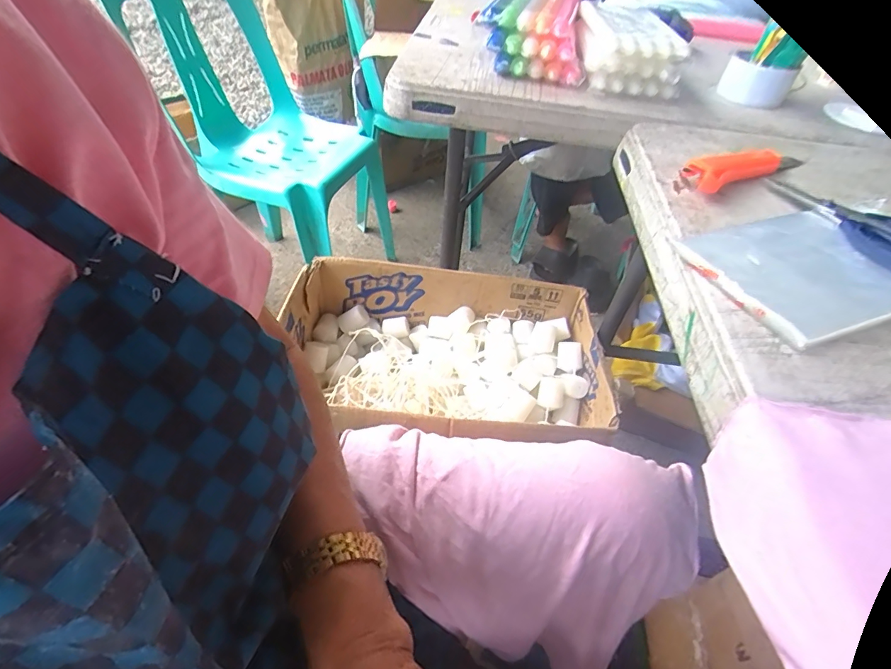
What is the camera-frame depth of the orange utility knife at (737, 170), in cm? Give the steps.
Edge pixels: (676, 178), (803, 162)
Physical size across the line of sight: about 12.0 cm
Size in the image = sqrt((803 - 676)^2 + (178 - 162)^2) = 128 px
Focal length: about 450 px
Distance = focal length * physical size / size in the image = 450 * 12.0 / 128 = 42.2 cm
